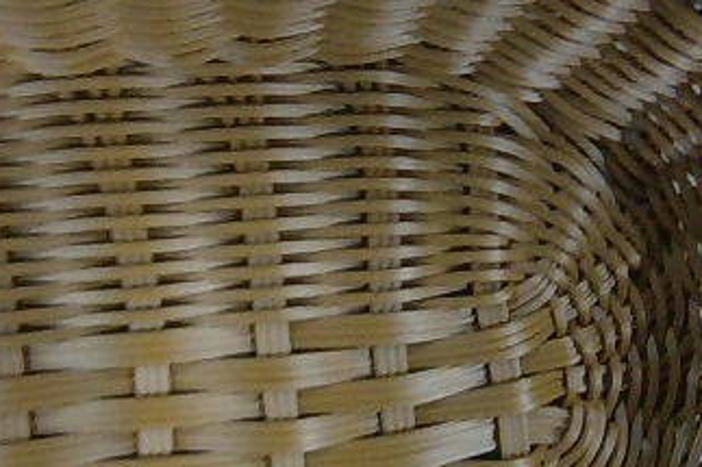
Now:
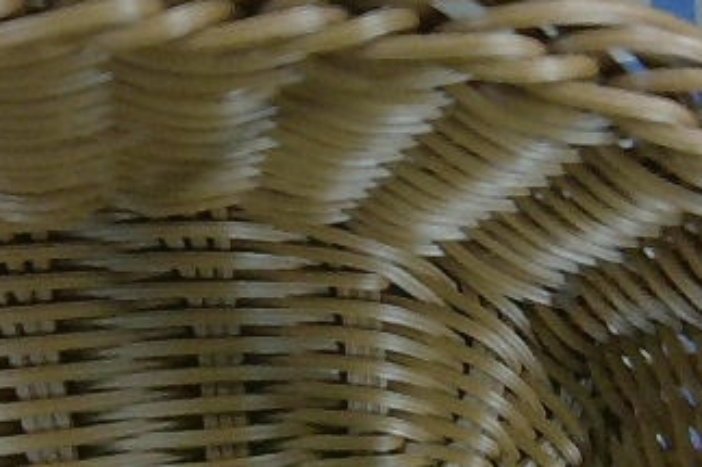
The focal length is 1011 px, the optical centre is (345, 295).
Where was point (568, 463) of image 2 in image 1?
[630, 266]
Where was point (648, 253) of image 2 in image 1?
[695, 87]
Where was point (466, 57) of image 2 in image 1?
out of view
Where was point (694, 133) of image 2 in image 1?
out of view
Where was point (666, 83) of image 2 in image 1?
out of view
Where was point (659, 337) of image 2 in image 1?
out of view
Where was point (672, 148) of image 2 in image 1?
out of view
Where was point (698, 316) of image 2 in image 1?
out of view
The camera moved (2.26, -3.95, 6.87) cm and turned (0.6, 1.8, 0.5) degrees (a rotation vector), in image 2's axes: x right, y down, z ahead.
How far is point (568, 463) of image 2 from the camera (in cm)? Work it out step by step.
In image 1: (630, 266)
Lens distortion: small
Without the rotation = (630, 266) rotated by (-0.6, -1.8, -0.5) degrees = (596, 274)
Disparity in y = 274 − 463 = -189 px
Pixels from centre = 274 − 295 = -21 px
Depth = (focal length × move down − pixels from centre × move ahead) ÷ disparity = (1011 × (-3.95) − (-21) × 6.87) ÷ (-189) = (-3993.45 − (-144.27)) ÷ (-189) = -3849.18 ÷ (-189) = 20.4 cm
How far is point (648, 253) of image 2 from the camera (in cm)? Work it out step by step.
In image 1: (695, 87)
Lens distortion: small
Without the rotation = (695, 87) rotated by (-0.6, -1.8, -0.5) degrees = (657, 97)
Disparity in y = 97 − 253 = -156 px
Pixels from centre = 97 − 295 = -198 px
Depth = (focal length × move down − pixels from centre × move ahead) ÷ disparity = (1011 × (-3.95) − (-198) × 6.87) ÷ (-156) = (-3993.45 − (-1360.26)) ÷ (-156) = -2633.19 ÷ (-156) = 16.9 cm
